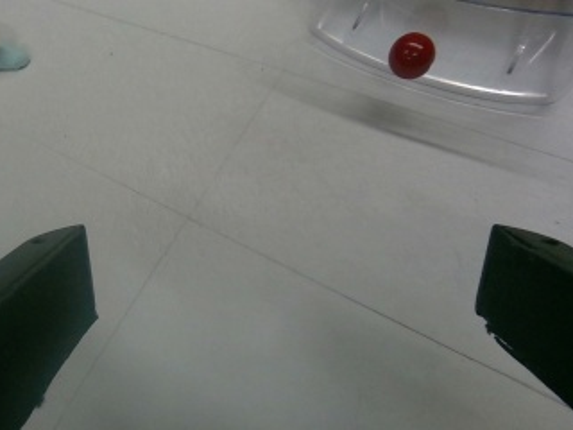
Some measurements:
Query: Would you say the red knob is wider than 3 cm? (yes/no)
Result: no
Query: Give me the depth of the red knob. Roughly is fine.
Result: The distance between the lens and the red knob is 15 cm.
